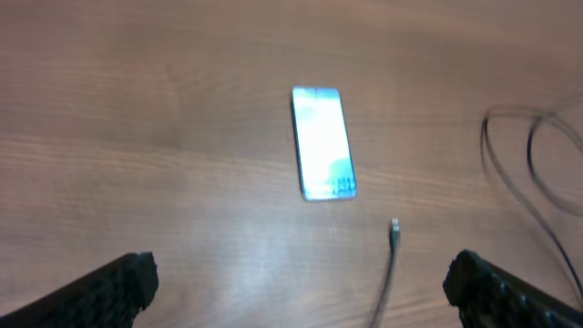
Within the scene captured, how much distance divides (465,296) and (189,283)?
29.8 centimetres

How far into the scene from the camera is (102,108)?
36.5cm

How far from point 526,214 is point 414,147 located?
0.21 m

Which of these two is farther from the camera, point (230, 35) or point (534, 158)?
point (534, 158)

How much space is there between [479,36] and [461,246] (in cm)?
43.6

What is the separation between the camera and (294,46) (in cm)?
47.1

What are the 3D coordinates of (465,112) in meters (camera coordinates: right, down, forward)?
(0.297, -0.089, 0.504)

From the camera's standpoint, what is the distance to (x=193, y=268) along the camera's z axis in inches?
12.82

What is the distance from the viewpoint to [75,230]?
313 millimetres

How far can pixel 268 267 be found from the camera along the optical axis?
343 millimetres

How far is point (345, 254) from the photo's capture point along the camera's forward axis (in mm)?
369

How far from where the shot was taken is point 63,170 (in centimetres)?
33.0

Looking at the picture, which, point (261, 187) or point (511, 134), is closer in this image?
point (261, 187)

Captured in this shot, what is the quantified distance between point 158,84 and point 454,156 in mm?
450

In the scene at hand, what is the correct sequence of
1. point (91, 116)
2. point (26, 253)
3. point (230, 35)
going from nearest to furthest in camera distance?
point (26, 253)
point (91, 116)
point (230, 35)

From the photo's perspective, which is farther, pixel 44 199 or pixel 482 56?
pixel 482 56

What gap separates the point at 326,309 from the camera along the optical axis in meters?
0.34

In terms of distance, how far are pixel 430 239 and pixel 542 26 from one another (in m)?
0.60

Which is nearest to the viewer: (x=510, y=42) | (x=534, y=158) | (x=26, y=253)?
(x=26, y=253)

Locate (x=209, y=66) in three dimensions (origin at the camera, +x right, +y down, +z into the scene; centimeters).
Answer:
(-11.7, -14.0, 42.2)

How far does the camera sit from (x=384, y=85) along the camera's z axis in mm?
485

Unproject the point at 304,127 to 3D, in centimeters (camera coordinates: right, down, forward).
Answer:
(1.8, -5.2, 41.1)

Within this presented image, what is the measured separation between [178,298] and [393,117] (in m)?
0.38
